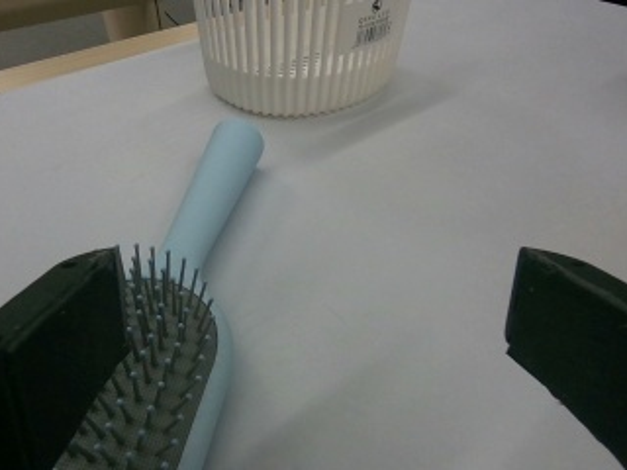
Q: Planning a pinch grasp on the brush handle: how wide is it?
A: 24 mm.
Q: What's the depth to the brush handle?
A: 233 mm.
